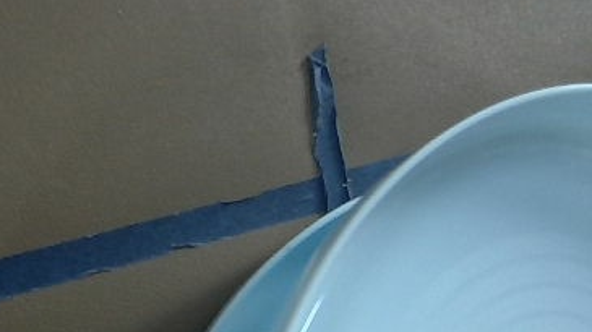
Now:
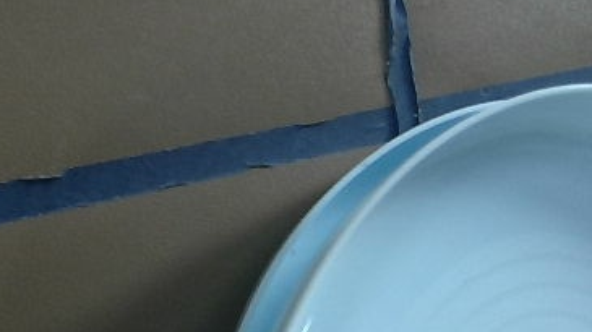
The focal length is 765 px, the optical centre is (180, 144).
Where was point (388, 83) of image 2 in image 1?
[315, 154]
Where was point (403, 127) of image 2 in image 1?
[332, 198]
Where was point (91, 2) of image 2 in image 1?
[4, 90]
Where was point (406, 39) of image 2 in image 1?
[332, 109]
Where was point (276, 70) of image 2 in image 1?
[199, 148]
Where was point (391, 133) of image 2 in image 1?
[320, 205]
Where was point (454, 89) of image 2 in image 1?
[383, 157]
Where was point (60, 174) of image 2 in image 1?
out of view
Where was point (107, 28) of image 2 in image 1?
[22, 115]
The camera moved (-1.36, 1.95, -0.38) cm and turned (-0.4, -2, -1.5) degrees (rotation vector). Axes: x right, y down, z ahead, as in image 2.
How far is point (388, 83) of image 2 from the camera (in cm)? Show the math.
In image 1: (315, 154)
Lens distortion: small
Corrected for the turn = (315, 154) rotated by (0.4, 2, 1.5) degrees = (342, 153)
Shift in y = 153 - 83 = 70 px
Pixels from centre = 153 - 144 = 9 px
Depth = (focal length * move down - pixels from centre * move ahead) / shift = (765 * 1.95 - 9 * (-0.38)) / 70 = (1491.75 - (-3.42)) / 70 = 1495.17 / 70 = 21.4 cm
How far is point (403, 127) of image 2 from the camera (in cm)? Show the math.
In image 1: (332, 198)
Lens distortion: small
Corrected for the turn = (332, 198) rotated by (0.4, 2, 1.5) degrees = (358, 197)
Shift in y = 197 - 127 = 70 px
Pixels from centre = 197 - 144 = 53 px
Depth = (focal length * move down - pixels from centre * move ahead) / shift = (765 * 1.95 - 53 * (-0.38)) / 70 = (1491.75 - (-20.14)) / 70 = 1511.89 / 70 = 21.6 cm
